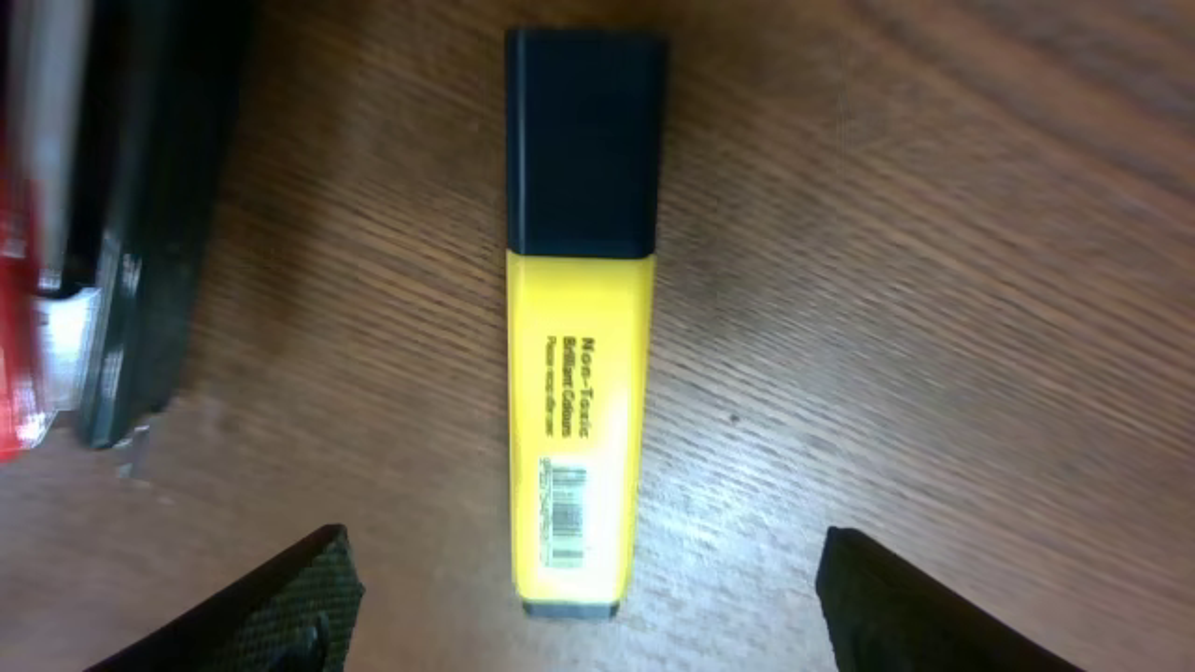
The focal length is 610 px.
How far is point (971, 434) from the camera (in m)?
0.13
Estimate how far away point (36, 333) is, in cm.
10.0
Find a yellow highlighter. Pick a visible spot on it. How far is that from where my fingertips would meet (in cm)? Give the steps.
Where the fingertips would meet: at (590, 556), depth ≈ 9.5 cm
Yellow highlighter: at (583, 73), depth ≈ 8.6 cm
Ahead = object depth - fingertip depth = 8.6 - 9.5 = -0.9 cm
Right of the fingertips ≈ -0.1 cm
Down from the fingertips ≈ -7.2 cm
Straight-line distance = sqrt(ahead^2 + right^2 + down^2) = sqrt((-0.9)^2 + (-0.1)^2 + (-7.2)^2) = 7.3 cm
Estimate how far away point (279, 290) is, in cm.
11.6
